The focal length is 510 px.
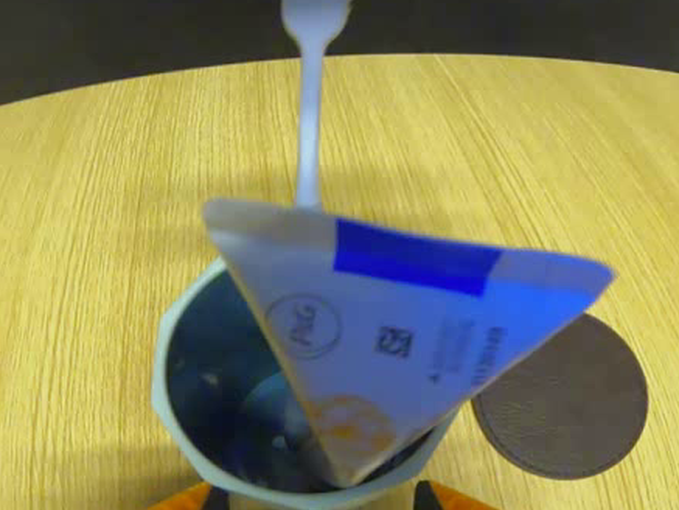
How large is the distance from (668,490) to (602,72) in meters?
0.430

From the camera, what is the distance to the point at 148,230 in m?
0.289

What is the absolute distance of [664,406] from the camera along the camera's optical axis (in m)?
0.221

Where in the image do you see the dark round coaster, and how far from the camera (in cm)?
(563, 397), 22.6 cm

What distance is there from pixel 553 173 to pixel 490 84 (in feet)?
0.395

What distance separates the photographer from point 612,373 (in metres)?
0.233

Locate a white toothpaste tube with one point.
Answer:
[384,327]

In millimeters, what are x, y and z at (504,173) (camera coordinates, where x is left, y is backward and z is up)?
(-113, -322, 64)

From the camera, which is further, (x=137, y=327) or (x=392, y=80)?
(x=392, y=80)

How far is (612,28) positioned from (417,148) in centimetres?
27.2

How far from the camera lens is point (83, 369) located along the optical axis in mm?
232

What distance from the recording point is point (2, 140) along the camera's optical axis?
1.132ft

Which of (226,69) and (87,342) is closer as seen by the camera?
(87,342)

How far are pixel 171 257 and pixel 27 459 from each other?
0.513ft

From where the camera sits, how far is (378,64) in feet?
1.310

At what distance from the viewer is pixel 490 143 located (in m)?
0.339

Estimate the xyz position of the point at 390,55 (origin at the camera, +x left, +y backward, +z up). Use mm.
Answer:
(-47, -406, 202)

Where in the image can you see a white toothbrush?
(309, 109)

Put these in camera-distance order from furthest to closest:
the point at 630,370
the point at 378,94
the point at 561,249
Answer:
1. the point at 378,94
2. the point at 561,249
3. the point at 630,370

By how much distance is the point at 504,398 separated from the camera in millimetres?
227

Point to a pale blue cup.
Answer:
(226,408)
